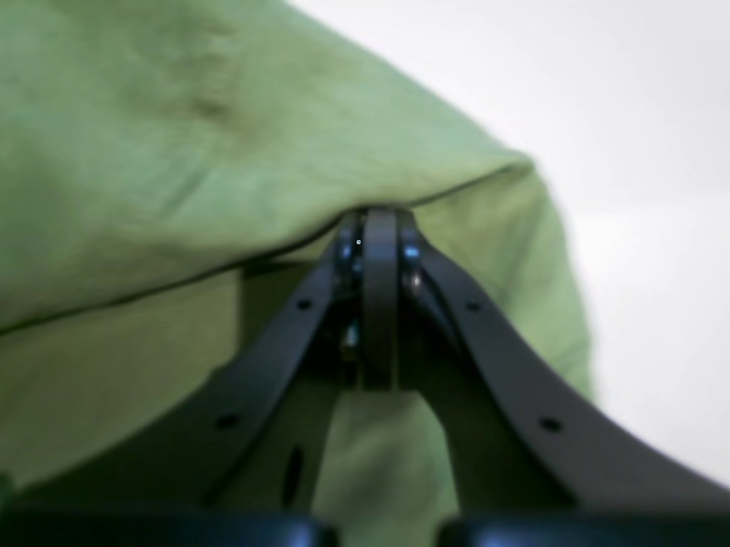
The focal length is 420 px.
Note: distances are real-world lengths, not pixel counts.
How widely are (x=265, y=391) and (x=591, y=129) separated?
0.390 ft

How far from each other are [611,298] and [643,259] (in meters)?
0.016

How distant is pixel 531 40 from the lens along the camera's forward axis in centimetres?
11.7

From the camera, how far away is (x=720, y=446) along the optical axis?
14.1cm

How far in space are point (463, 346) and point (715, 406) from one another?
5.13 inches

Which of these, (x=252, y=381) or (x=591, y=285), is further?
(x=591, y=285)

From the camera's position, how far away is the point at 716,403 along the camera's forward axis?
13.9 centimetres

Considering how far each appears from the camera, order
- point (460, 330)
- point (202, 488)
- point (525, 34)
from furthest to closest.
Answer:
point (525, 34) > point (460, 330) > point (202, 488)

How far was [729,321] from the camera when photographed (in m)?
0.137

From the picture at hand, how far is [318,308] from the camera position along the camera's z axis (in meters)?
0.081

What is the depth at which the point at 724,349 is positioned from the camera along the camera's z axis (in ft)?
0.453

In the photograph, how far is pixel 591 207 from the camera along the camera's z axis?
0.124 m

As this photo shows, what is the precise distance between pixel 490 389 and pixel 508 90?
0.304ft

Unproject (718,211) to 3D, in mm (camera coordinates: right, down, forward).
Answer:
(118, -21, 132)

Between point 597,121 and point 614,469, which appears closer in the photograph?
point 614,469

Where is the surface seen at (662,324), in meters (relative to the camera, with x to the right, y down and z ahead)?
(0.099, 0.017, 0.133)

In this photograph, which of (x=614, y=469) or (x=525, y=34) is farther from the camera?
(x=525, y=34)

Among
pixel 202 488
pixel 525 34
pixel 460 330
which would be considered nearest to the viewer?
pixel 202 488

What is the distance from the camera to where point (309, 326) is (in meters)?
0.077

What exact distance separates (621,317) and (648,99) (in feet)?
0.225

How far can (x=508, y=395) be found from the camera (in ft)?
0.197

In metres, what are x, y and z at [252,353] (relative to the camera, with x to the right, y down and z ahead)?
(-0.019, 0.013, 0.071)

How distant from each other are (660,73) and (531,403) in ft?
0.405
